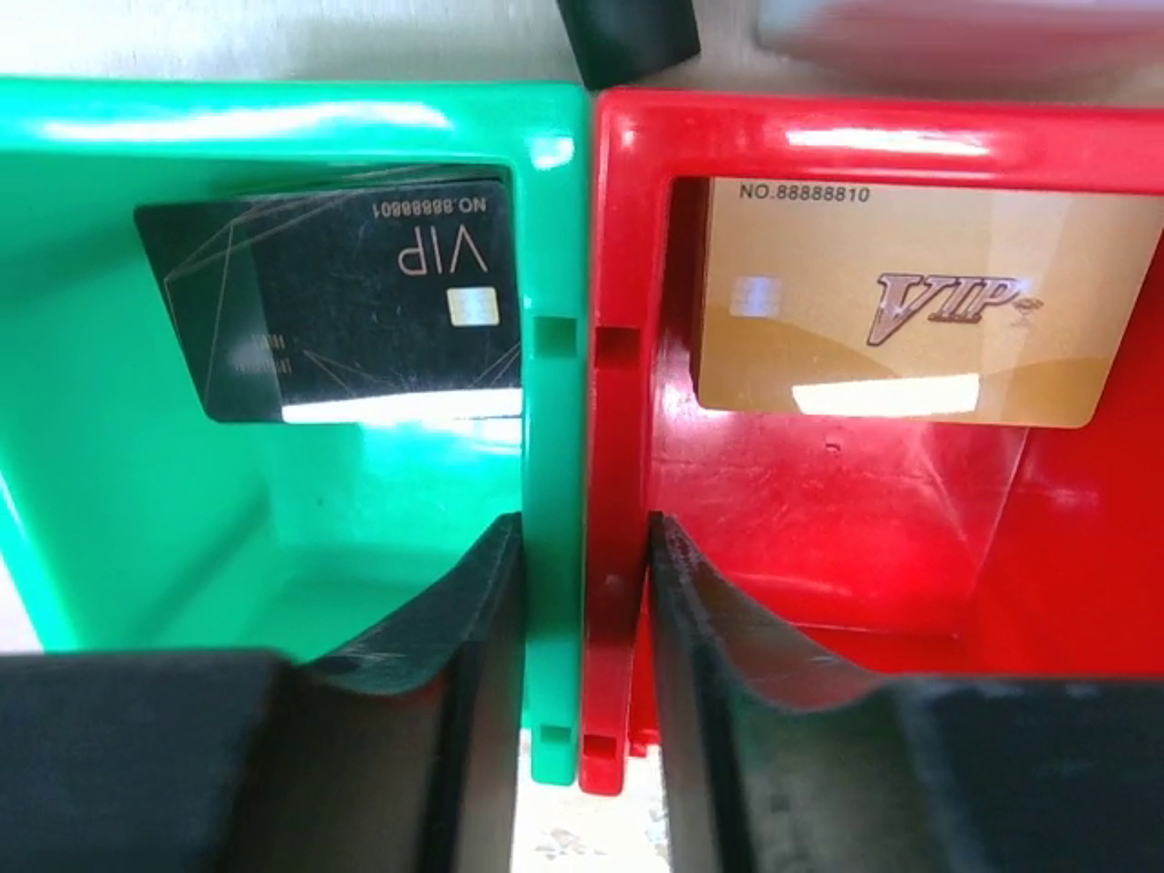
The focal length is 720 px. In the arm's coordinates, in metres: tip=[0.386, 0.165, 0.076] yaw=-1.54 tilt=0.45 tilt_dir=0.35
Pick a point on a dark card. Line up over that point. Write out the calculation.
Dark card: at (321, 304)
Spot straight below the gripper: (589, 533)
Gap right in the picture ~ -0.060 m
Gap up in the picture ~ 0.043 m
Picture right, in the arm's axes = (cos(yaw), sin(yaw)) = (cos(-1.54), sin(-1.54)) = (0.031, -1.000)
Picture up, in the arm's axes = (-sin(yaw), cos(yaw)) = (1.000, 0.031)
Move = gap right * picture right + gap up * picture up = -0.060 * (0.031, -1.000) + 0.043 * (1.000, 0.031) = (0.041, 0.061) m
New position = tip + move = (0.386, 0.165) + (0.041, 0.061) = (0.427, 0.226) m
Length of the move = sqrt(0.041**2 + 0.061**2) = 0.073 m
Lined up already (within 0.02 m)? 0.073 >= 0.02, so no
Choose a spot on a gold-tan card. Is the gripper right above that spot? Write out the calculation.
Gold-tan card: at (935, 304)
Spot straight below the gripper: (589, 533)
Gap right in the picture ~ 0.067 m
Gap up in the picture ~ 0.044 m
Picture right, in the arm's axes = (cos(yaw), sin(yaw)) = (cos(-1.54), sin(-1.54)) = (0.031, -1.000)
Picture up, in the arm's axes = (-sin(yaw), cos(yaw)) = (1.000, 0.031)
Move = gap right * picture right + gap up * picture up = 0.067 * (0.031, -1.000) + 0.044 * (1.000, 0.031) = (0.046, -0.066) m
New position = tip + move = (0.386, 0.165) + (0.046, -0.066) = (0.432, 0.099) m
Length of the move = sqrt(0.046**2 + (-0.066)**2) = 0.080 m
Lined up (within 0.02 m)? 0.080 >= 0.02, so no
